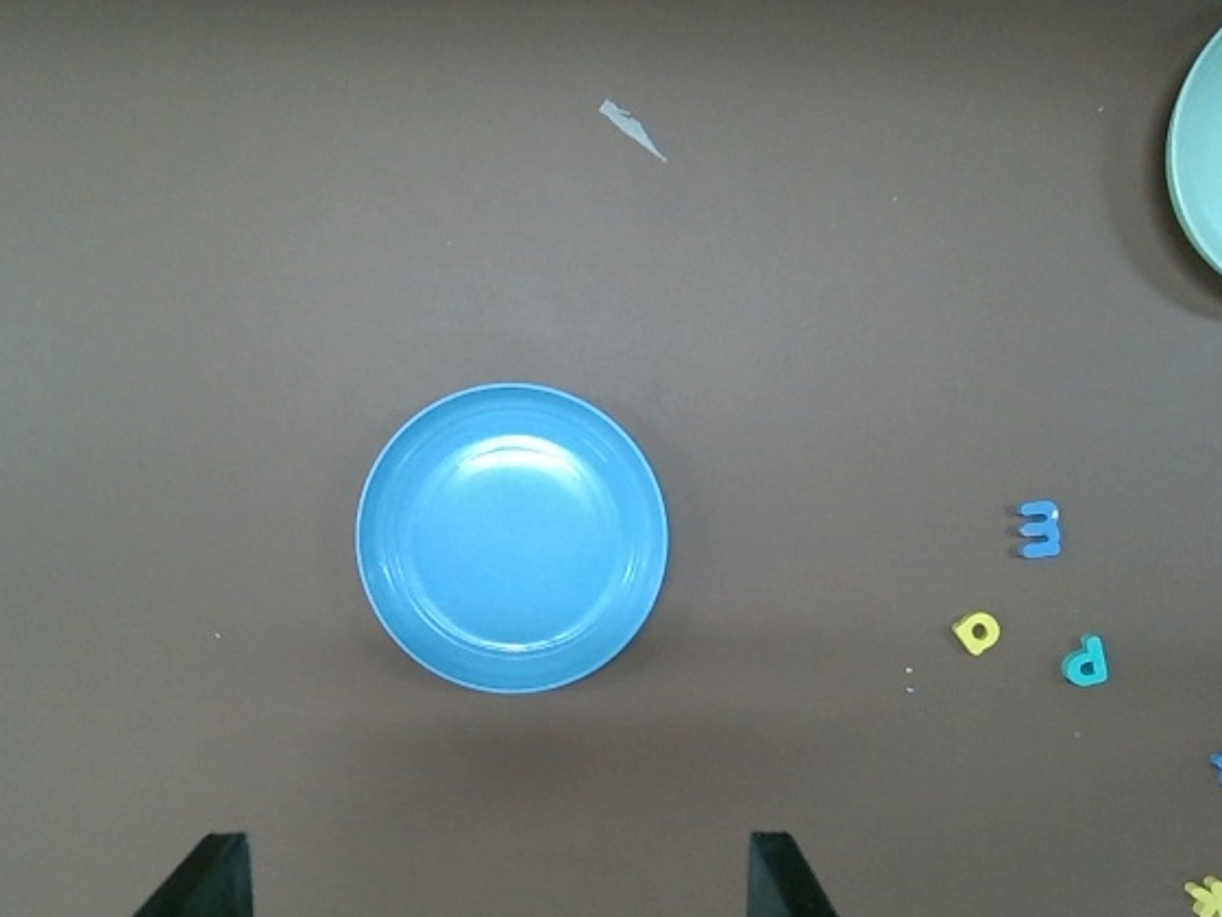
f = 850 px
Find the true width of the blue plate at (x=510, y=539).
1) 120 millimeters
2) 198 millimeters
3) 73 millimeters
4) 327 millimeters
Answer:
2) 198 millimeters
